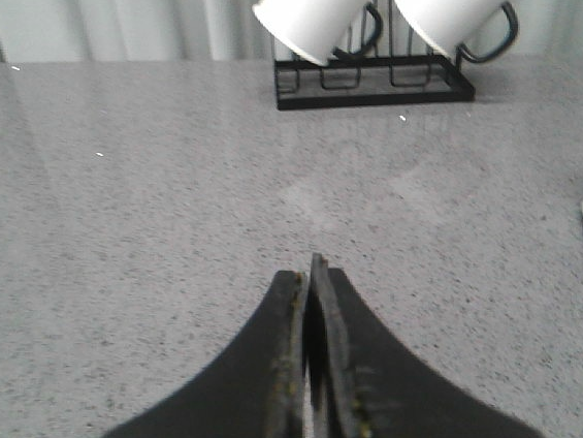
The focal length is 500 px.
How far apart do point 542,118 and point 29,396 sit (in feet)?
1.693

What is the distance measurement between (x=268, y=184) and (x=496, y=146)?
0.227 meters

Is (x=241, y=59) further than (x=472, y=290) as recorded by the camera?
Yes

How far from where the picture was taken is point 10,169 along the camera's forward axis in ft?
1.582

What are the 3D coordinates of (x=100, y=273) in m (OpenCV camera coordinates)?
(-0.131, 0.037, 0.357)

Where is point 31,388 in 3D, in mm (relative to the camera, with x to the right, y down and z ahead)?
(-138, 90, 282)

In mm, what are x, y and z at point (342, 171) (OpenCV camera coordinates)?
(46, -43, 456)

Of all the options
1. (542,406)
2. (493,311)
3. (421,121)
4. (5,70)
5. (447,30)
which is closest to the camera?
(542,406)

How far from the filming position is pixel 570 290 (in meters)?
0.323

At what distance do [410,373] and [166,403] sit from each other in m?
0.034

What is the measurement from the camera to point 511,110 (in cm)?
55.2

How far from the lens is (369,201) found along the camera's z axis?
414 millimetres

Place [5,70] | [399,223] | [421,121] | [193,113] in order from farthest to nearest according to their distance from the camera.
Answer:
[5,70] > [193,113] > [421,121] > [399,223]

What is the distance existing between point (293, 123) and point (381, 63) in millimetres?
198

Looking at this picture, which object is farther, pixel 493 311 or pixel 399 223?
pixel 399 223

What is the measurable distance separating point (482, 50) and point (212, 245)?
0.550m

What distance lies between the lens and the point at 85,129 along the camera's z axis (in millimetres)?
549

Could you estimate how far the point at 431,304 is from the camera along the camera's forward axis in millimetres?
319

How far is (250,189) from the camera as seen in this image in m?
0.438

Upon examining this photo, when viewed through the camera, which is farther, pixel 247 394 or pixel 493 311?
pixel 493 311

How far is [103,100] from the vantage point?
0.612 m

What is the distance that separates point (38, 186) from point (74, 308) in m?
0.175

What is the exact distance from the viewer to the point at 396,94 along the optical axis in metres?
0.564
